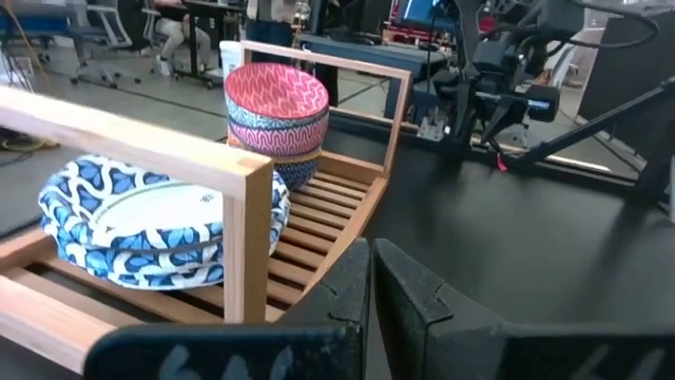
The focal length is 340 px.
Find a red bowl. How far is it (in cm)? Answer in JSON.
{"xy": [270, 89], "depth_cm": 43.7}
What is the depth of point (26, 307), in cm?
22.2
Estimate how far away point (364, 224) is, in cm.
38.7
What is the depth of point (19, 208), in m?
1.76
